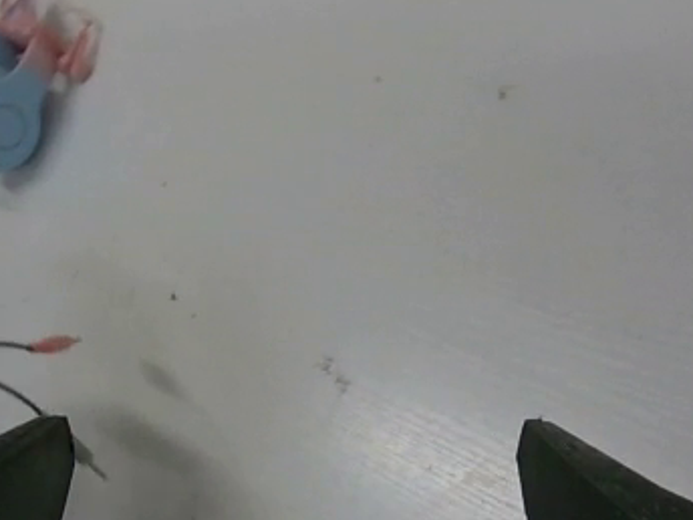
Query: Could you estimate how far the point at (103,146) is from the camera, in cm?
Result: 58.7cm
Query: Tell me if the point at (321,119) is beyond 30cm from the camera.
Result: yes
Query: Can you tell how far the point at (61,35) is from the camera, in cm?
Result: 63.6cm
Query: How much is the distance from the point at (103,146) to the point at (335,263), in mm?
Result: 246mm
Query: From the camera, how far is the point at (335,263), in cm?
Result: 43.4cm
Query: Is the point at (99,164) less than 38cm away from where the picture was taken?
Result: no
